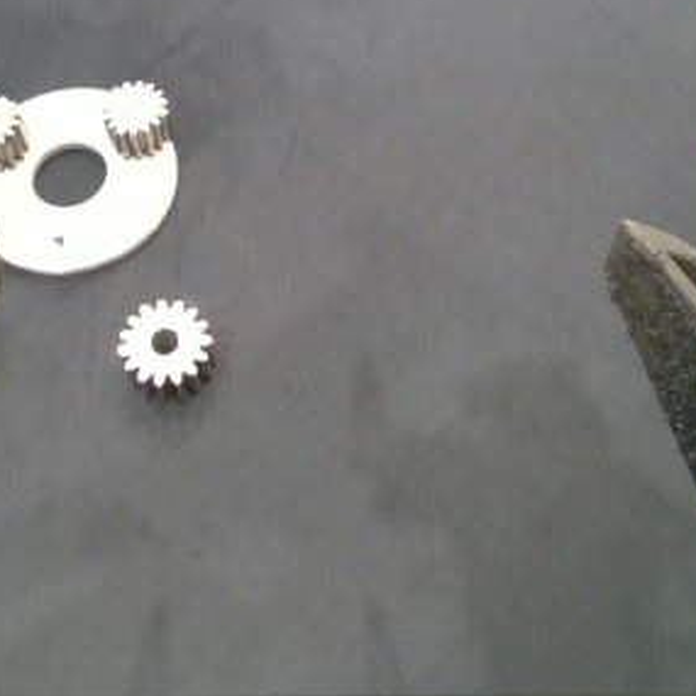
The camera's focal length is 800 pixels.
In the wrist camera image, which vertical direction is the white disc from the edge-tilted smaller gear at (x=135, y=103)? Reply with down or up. Down.
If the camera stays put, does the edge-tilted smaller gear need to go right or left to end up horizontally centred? Right.
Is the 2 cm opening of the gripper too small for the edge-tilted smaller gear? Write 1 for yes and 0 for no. 1
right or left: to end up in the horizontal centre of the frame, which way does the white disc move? Right.
